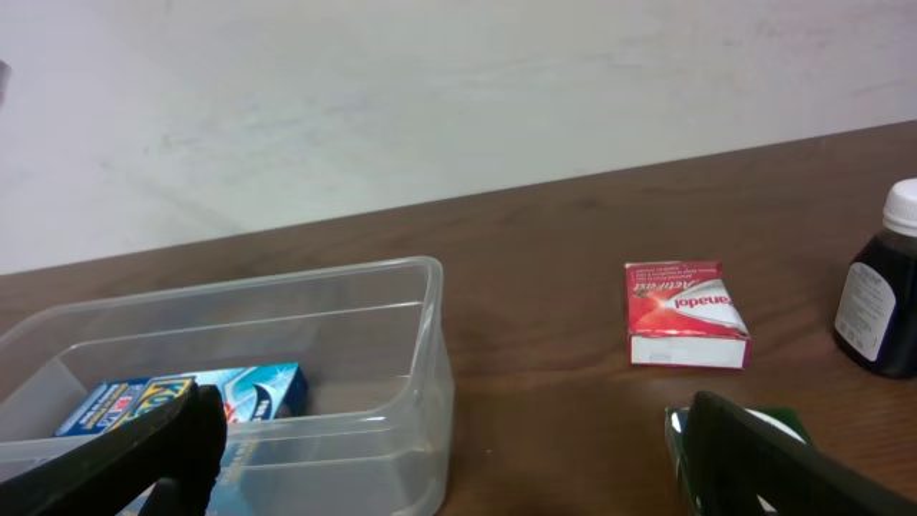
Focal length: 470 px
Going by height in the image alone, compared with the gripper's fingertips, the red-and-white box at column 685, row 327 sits higher.
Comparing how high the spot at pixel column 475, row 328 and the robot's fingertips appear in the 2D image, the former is higher.
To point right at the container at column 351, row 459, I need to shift 47 mm to the left and 100 mm down.
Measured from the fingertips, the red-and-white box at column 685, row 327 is 248 mm away.
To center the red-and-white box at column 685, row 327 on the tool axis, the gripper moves 146 mm to the right and 92 mm down.
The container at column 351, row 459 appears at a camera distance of 210 mm.
